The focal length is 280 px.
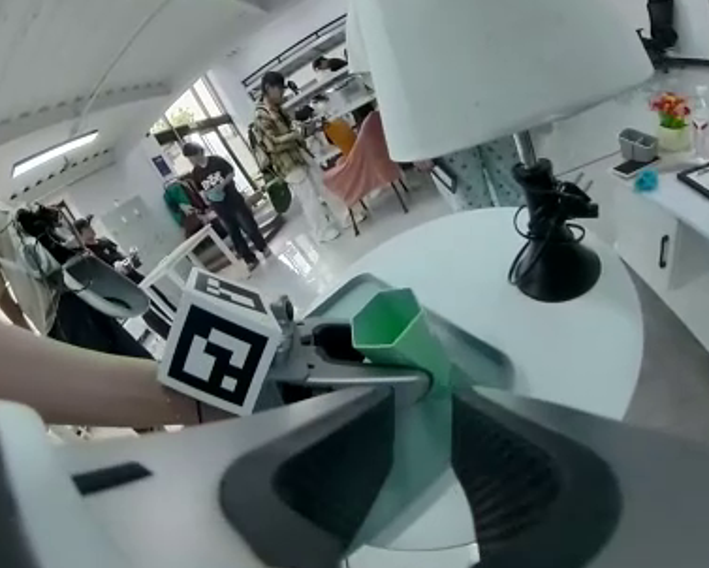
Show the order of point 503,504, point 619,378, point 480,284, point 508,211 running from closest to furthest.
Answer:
1. point 503,504
2. point 619,378
3. point 480,284
4. point 508,211

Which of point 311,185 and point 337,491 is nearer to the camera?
point 337,491

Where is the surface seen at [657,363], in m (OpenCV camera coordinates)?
(0.855, 0.272, 0.534)

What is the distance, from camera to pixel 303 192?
101.91 inches

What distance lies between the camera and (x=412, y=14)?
0.368 feet

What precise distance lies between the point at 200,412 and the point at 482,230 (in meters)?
0.421

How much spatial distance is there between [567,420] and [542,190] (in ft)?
0.718

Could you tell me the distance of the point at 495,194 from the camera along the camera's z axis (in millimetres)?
984

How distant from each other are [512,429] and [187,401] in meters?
0.197

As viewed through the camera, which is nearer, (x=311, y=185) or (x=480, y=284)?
(x=480, y=284)

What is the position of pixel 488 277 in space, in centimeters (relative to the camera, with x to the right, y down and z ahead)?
(16.8, -0.6, 33.4)

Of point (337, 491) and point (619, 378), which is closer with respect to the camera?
point (337, 491)

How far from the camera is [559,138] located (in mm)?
1773

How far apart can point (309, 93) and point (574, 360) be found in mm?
3499

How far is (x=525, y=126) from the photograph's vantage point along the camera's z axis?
0.110 metres

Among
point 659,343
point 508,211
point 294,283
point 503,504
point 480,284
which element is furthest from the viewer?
point 294,283

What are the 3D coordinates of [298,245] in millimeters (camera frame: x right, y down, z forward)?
(-621, -412, 3123)

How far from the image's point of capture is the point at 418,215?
2.162 metres

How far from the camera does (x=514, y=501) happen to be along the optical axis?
6.6cm

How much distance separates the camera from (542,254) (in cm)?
24.9

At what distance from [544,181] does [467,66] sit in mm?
151

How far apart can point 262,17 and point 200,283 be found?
13.774ft

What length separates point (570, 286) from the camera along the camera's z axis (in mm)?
237
